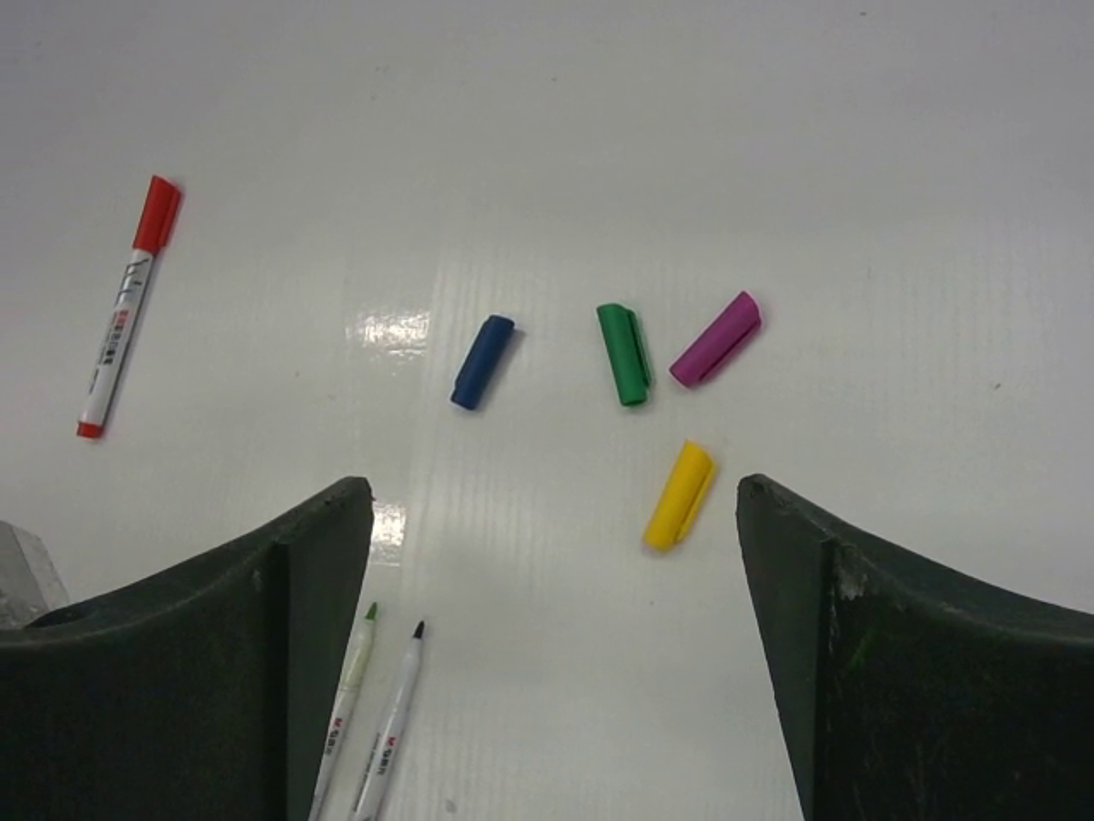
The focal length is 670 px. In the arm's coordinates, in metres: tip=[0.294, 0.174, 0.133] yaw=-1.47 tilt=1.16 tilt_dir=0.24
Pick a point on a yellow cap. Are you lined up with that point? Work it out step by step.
Yellow cap: pixel (693, 471)
Where the gripper would land if lowered vertically: (642, 530)
Offset right in the picture ≈ 0.020 m
Offset up in the picture ≈ 0.021 m
Picture right, in the arm's axes = (cos(yaw), sin(yaw)) = (cos(-1.47), sin(-1.47)) = (0.101, -0.995)
Picture up, in the arm's axes = (-sin(yaw), cos(yaw)) = (0.995, 0.101)
Move = offset right · picture right + offset up · picture up = 0.020 · (0.101, -0.995) + 0.021 · (0.995, 0.101) = (0.023, -0.018) m
New position = tip + move = (0.294, 0.174) + (0.023, -0.018) = (0.317, 0.156) m
Distance to move = √(0.023² + (-0.018)²) = 0.029 m
Lined up (within 0.02 m)? 0.029 ≥ 0.02, so no
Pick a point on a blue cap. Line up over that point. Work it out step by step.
Blue cap: pixel (496, 332)
Where the gripper would land if lowered vertically: (642, 530)
Offset right in the picture ≈ -0.058 m
Offset up in the picture ≈ 0.083 m
Picture right, in the arm's axes = (cos(yaw), sin(yaw)) = (cos(-1.47), sin(-1.47)) = (0.101, -0.995)
Picture up, in the arm's axes = (-sin(yaw), cos(yaw)) = (0.995, 0.101)
Move = offset right · picture right + offset up · picture up = -0.058 · (0.101, -0.995) + 0.083 · (0.995, 0.101) = (0.077, 0.066) m
New position = tip + move = (0.294, 0.174) + (0.077, 0.066) = (0.371, 0.240) m
Distance to move = √(0.077² + 0.066²) = 0.101 m
Lined up to begin with (within 0.02 m)? 0.101 ≥ 0.02, so no
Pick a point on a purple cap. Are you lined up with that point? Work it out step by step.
Purple cap: pixel (723, 337)
Where the gripper would land if lowered vertically: (642, 530)
Offset right in the picture ≈ 0.034 m
Offset up in the picture ≈ 0.072 m
Picture right, in the arm's axes = (cos(yaw), sin(yaw)) = (cos(-1.47), sin(-1.47)) = (0.101, -0.995)
Picture up, in the arm's axes = (-sin(yaw), cos(yaw)) = (0.995, 0.101)
Move = offset right · picture right + offset up · picture up = 0.034 · (0.101, -0.995) + 0.072 · (0.995, 0.101) = (0.075, -0.027) m
New position = tip + move = (0.294, 0.174) + (0.075, -0.027) = (0.369, 0.147) m
Distance to move = √(0.075² + (-0.027)²) = 0.080 m
Lined up (within 0.02 m)? 0.080 ≥ 0.02, so no
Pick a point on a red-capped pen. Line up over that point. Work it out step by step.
Red-capped pen: pixel (161, 204)
Where the gripper would land if lowered vertically: (642, 530)
Offset right in the picture ≈ -0.247 m
Offset up in the picture ≈ 0.175 m
Picture right, in the arm's axes = (cos(yaw), sin(yaw)) = (cos(-1.47), sin(-1.47)) = (0.101, -0.995)
Picture up, in the arm's axes = (-sin(yaw), cos(yaw)) = (0.995, 0.101)
Move = offset right · picture right + offset up · picture up = -0.247 · (0.101, -0.995) + 0.175 · (0.995, 0.101) = (0.149, 0.263) m
New position = tip + move = (0.294, 0.174) + (0.149, 0.263) = (0.443, 0.437) m
Distance to move = √(0.149² + 0.263²) = 0.302 m
Lined up to begin with (within 0.02 m)? 0.302 ≥ 0.02, so no
